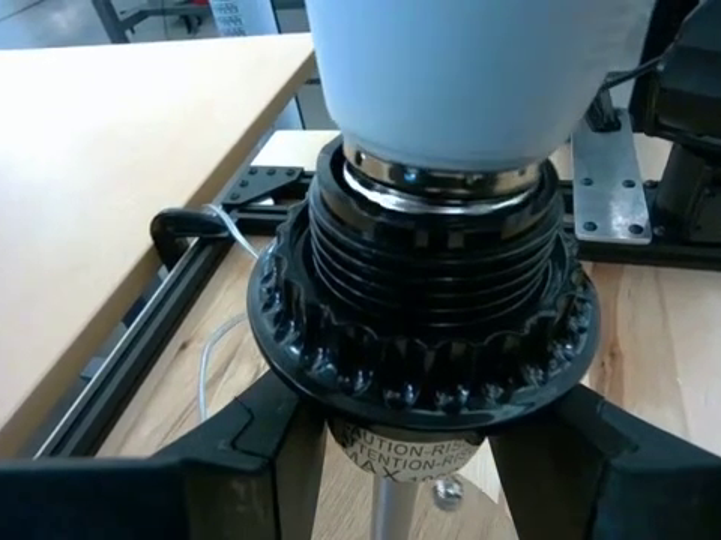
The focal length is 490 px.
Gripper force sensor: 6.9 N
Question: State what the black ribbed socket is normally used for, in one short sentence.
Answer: It holds a light bulb and connects it to power.

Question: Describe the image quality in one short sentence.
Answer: The image is a little soft and low in resolution, but the main objects are clear.

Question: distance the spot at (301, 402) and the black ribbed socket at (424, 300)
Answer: About 1.0 inches

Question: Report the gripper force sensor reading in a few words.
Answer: 6.9 N

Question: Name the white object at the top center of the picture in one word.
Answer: Bulb

